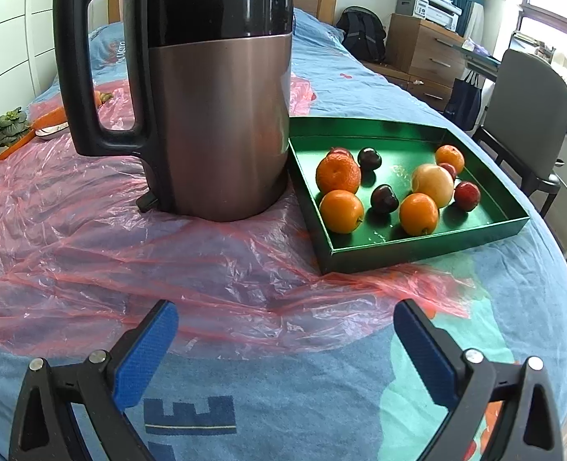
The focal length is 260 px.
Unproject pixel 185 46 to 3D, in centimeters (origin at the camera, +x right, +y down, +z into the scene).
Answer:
(-6.1, -11.4, 12.2)

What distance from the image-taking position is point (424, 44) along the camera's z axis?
3.737ft

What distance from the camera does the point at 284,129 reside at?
0.22 metres

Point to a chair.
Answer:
(532,112)

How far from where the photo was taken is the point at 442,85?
52.73 inches

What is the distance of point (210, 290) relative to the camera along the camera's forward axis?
172 millimetres

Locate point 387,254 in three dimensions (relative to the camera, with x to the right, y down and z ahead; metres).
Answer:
(0.082, 0.019, 0.191)

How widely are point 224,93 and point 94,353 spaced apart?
16.3 cm

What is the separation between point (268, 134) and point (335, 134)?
17.8 centimetres

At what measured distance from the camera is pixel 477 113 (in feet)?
4.08

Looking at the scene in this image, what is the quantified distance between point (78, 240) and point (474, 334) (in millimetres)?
362

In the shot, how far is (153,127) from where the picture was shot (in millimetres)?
167

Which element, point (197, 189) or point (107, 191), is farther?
point (107, 191)

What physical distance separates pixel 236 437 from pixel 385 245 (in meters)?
0.17

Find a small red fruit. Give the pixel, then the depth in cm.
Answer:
(467,195), 24.3 cm

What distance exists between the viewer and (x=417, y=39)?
112.1 cm

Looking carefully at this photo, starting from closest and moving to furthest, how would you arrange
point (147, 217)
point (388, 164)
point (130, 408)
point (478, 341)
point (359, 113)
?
point (130, 408) → point (478, 341) → point (147, 217) → point (388, 164) → point (359, 113)

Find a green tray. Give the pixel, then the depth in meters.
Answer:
(427, 240), 0.192 meters

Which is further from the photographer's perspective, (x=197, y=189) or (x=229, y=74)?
(x=197, y=189)

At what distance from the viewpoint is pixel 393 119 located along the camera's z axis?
1.364ft

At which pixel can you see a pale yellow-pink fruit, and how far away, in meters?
(433, 184), 0.237 meters
